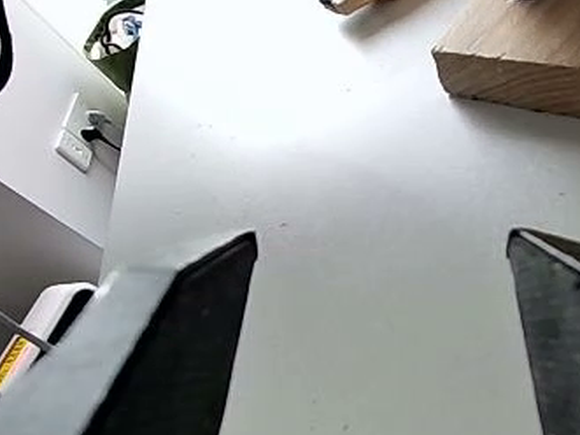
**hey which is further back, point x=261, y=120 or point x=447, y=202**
point x=261, y=120

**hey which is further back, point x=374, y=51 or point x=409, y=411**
point x=374, y=51

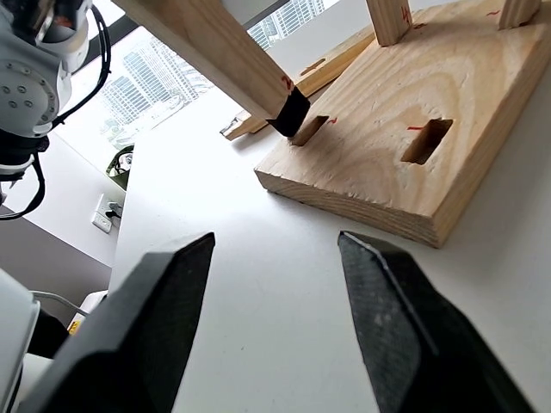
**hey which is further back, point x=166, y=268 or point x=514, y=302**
point x=514, y=302

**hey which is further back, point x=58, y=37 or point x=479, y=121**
point x=58, y=37

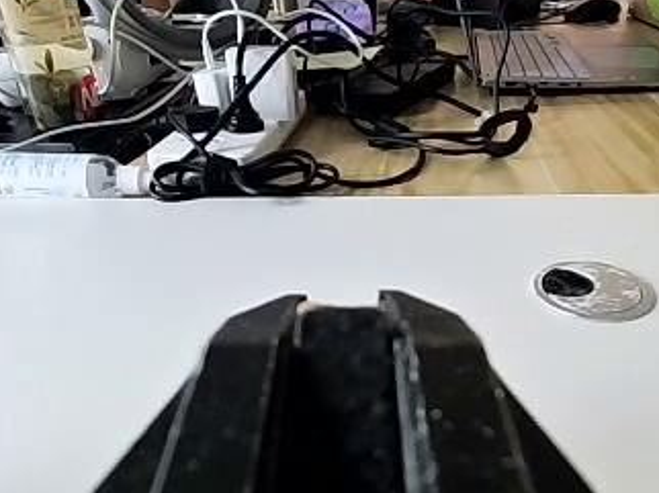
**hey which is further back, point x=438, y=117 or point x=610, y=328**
point x=438, y=117

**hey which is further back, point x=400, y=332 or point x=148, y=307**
point x=148, y=307

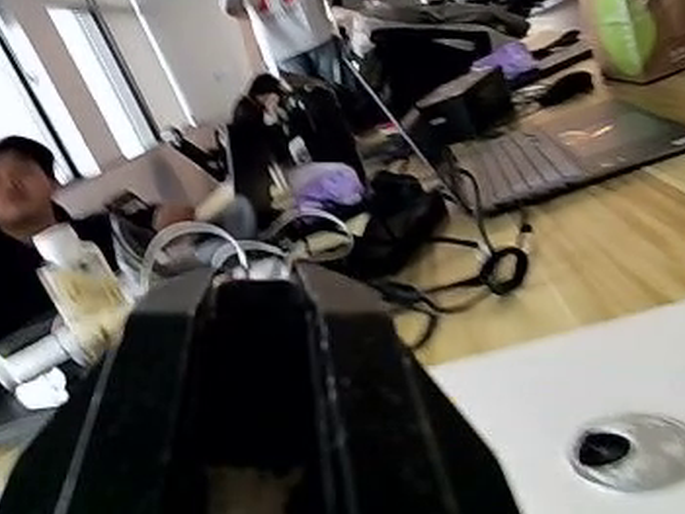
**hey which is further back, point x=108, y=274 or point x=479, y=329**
point x=108, y=274

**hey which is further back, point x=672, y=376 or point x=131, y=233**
point x=131, y=233

